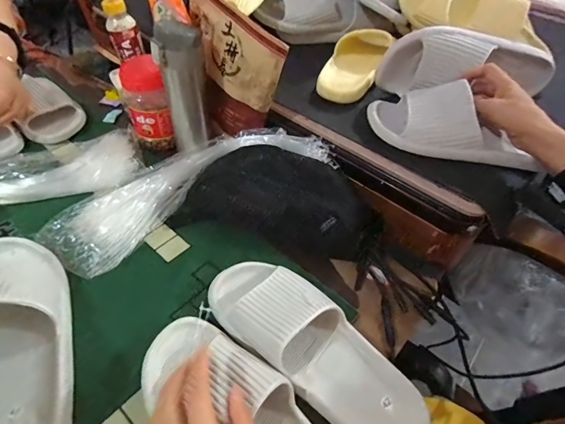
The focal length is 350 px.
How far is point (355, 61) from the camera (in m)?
0.593
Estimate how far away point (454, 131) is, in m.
0.455
